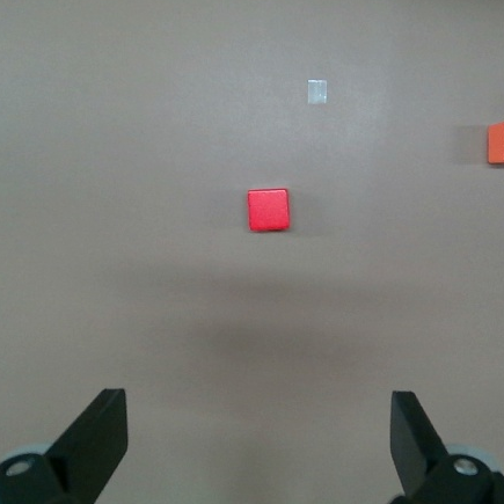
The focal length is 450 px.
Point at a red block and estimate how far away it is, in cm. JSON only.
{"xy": [268, 205], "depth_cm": 55.4}
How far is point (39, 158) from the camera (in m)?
0.594
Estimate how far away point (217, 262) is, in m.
0.610
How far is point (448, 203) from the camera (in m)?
0.598
